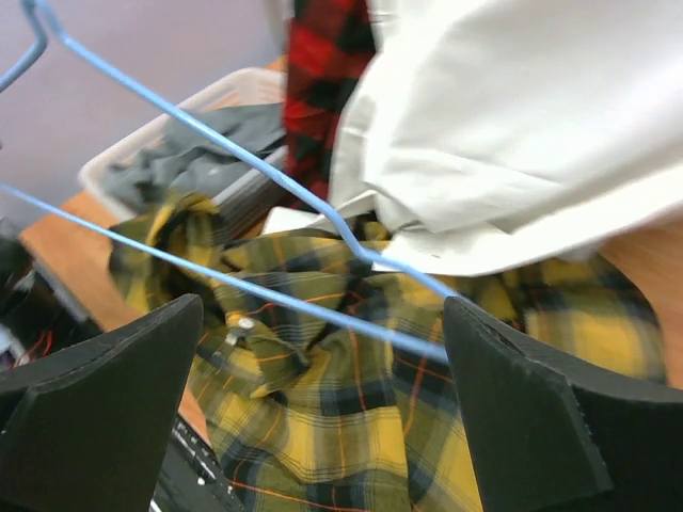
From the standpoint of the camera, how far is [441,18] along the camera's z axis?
0.295 meters

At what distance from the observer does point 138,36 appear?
2.572ft

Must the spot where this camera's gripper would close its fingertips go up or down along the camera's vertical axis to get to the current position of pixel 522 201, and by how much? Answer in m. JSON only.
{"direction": "up", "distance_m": 0.063}

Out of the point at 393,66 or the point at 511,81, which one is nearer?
the point at 511,81

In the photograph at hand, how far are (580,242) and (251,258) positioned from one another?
329 mm

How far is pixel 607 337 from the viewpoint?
37.3 cm

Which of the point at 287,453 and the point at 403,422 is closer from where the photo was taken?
the point at 403,422

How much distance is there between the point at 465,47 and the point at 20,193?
786mm

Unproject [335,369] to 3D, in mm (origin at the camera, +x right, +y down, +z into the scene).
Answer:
(-2, 102, 364)

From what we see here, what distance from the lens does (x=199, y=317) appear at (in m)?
0.152

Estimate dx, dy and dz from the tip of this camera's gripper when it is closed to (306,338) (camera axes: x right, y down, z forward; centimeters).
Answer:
(-2.1, 5.6, 21.7)

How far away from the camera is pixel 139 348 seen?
105 mm

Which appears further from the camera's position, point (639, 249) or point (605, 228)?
point (639, 249)

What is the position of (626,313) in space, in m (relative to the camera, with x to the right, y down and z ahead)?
(0.271, 0.056, 0.386)

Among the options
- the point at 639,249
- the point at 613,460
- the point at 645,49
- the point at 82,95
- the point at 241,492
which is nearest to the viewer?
the point at 613,460

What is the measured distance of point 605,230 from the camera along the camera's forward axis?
314 millimetres

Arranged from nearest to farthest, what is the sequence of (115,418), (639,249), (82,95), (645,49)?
(115,418), (645,49), (639,249), (82,95)

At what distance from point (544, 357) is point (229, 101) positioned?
746mm

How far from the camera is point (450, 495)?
0.302 m

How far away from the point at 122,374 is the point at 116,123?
87.0 cm

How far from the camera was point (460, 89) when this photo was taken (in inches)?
12.16

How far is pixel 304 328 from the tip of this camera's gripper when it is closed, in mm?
227

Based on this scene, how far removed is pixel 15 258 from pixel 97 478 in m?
0.517

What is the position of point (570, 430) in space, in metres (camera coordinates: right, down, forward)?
(0.040, 0.030, 0.070)

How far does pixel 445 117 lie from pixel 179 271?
0.320m

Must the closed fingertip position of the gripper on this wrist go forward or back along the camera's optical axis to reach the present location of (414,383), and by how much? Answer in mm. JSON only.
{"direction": "forward", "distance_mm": 186}

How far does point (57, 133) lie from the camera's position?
750 millimetres
